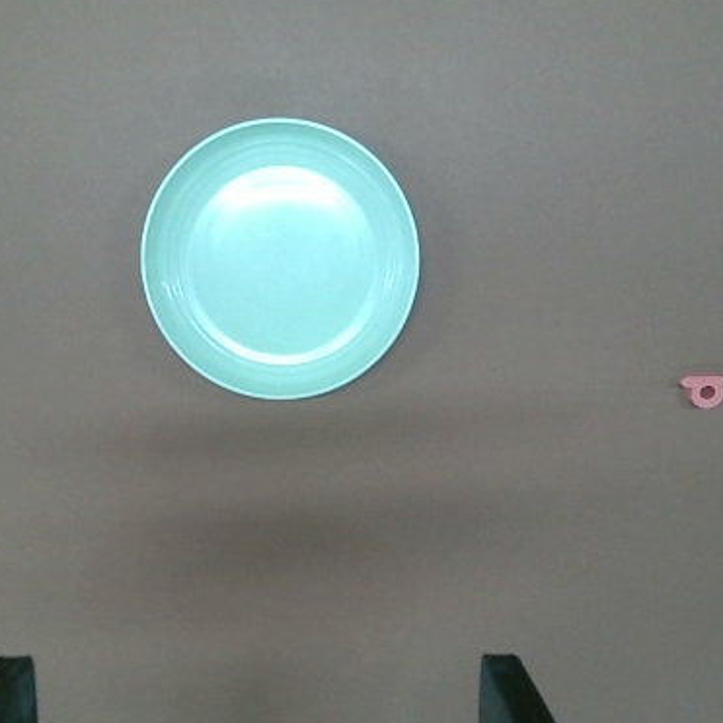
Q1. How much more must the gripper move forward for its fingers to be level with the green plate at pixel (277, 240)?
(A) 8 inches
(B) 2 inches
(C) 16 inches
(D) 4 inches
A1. (C)

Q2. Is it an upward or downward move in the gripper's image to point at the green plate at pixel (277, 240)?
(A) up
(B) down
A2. (A)

